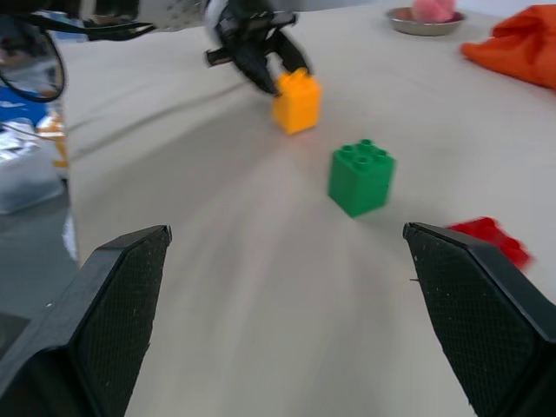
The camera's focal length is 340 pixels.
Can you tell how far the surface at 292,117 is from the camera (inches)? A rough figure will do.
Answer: 12 in
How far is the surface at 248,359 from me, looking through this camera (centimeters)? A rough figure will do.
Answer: 16 cm
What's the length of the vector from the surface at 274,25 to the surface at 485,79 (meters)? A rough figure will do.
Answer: 0.27 m
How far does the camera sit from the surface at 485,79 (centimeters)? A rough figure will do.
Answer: 41 cm
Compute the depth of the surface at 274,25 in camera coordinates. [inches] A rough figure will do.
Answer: 13 in
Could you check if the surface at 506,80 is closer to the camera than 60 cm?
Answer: yep
